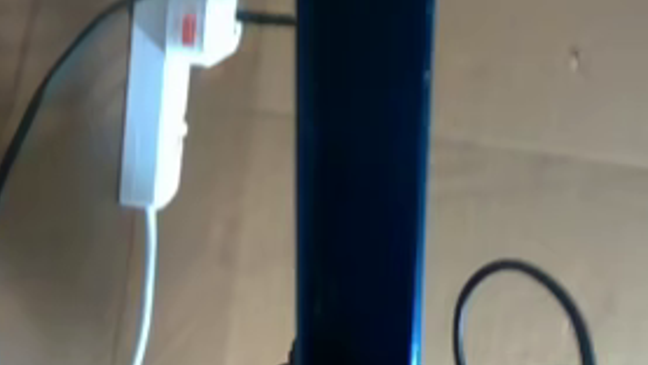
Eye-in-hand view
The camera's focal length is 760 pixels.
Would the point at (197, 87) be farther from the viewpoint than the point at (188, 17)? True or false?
True
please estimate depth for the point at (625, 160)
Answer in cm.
Roughly 87.0 cm from the viewpoint.
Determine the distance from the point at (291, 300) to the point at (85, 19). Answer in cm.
They're about 64.1 cm apart.
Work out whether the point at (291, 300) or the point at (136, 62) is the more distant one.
Farther: the point at (291, 300)
